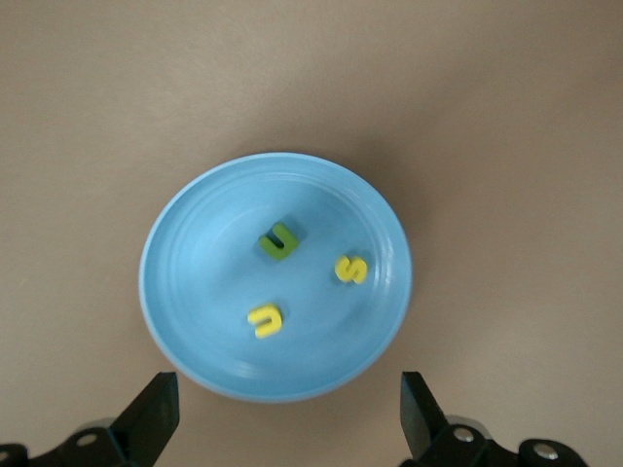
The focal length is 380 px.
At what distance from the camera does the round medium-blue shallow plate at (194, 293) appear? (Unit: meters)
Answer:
0.289 m.
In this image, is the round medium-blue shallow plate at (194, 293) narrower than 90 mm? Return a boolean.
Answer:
False
